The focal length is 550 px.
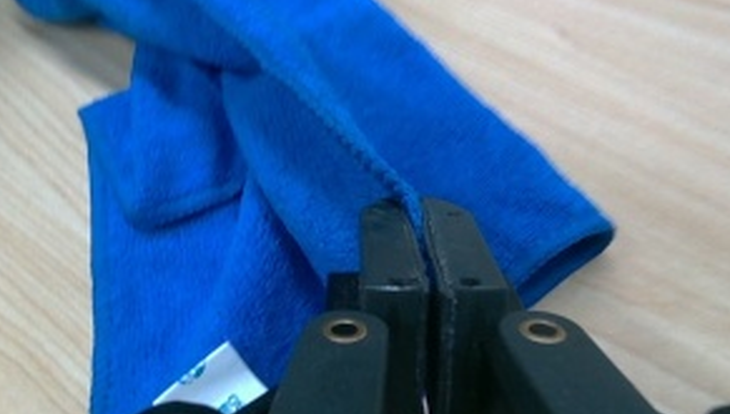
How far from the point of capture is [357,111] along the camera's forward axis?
0.195 m

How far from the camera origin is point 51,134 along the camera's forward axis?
0.215 m

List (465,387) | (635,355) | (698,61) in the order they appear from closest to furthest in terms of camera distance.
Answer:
(465,387) < (635,355) < (698,61)

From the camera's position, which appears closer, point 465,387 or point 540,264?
point 465,387

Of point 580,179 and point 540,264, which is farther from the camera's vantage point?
point 580,179

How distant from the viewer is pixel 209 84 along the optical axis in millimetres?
203

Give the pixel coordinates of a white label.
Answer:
(209, 380)

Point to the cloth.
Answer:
(334, 96)

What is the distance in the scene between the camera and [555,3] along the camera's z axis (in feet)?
0.762

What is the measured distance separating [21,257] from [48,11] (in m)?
0.138

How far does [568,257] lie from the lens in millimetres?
148

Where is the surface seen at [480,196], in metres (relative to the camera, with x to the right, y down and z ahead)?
(0.035, -0.003, 0.166)

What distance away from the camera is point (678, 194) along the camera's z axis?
16.7cm

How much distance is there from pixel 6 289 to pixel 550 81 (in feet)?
0.656

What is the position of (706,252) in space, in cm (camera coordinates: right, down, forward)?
(9.7, 1.3, 15.4)

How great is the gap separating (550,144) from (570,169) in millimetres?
12

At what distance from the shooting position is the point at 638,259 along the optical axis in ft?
0.508

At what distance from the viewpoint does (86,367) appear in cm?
15.1

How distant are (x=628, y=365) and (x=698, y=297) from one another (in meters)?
0.029
